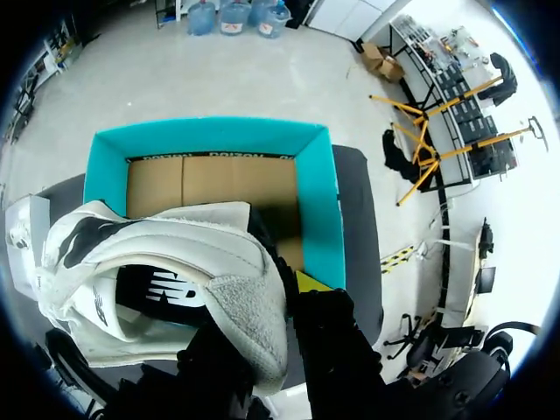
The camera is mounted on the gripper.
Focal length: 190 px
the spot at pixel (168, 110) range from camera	105.2cm
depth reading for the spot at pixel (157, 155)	31.2cm
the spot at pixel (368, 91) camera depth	169.5cm
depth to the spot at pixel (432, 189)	180.9cm
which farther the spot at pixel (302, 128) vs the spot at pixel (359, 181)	the spot at pixel (359, 181)
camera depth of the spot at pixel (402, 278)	154.6cm
